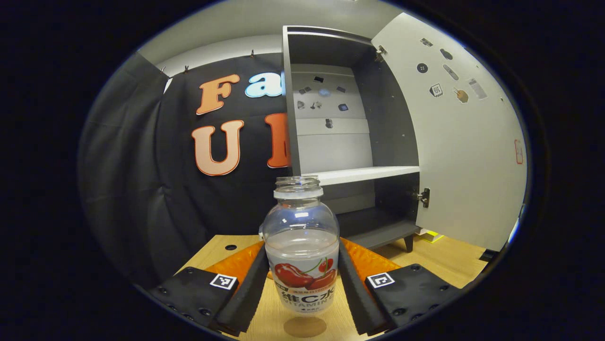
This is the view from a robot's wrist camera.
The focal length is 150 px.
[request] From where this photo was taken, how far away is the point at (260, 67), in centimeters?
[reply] I'd say 69.1 centimeters.
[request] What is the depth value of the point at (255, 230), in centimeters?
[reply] I'd estimate 70.4 centimeters.
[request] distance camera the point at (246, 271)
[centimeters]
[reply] Depth: 8.3 centimeters.
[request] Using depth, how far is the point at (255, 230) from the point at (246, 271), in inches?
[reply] About 27.6 inches.
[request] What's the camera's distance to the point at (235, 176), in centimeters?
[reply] Close to 66.3 centimeters.
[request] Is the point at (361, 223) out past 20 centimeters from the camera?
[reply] Yes.
